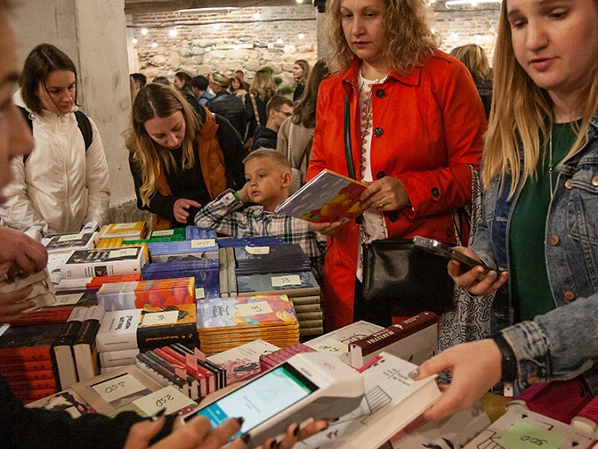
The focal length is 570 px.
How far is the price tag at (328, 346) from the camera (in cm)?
163.2
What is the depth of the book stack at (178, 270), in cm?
221.5
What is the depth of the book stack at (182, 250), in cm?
251.4
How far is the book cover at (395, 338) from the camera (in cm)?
153.2
